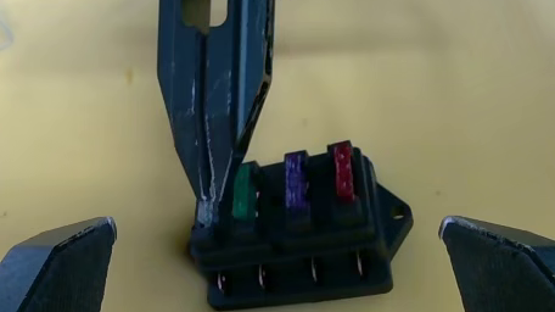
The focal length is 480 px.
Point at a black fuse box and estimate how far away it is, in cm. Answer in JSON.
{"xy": [308, 229], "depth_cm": 14.4}
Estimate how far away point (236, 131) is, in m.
0.15
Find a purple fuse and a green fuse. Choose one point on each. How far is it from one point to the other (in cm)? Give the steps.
Purple fuse: pixel (297, 202), depth ≈ 14.4 cm
Green fuse: pixel (246, 195), depth ≈ 15.1 cm
Difference across the image ≈ 1.5 cm
Depth difference = 15.1 − 14.4 = 0.7 cm
Distance = √(difference across the image² + depth difference²) = √(1.5² + 0.7²) = 1.7 cm
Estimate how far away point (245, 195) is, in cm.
15.1
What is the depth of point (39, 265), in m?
0.07
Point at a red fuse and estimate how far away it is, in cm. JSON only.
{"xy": [343, 150], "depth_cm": 14.8}
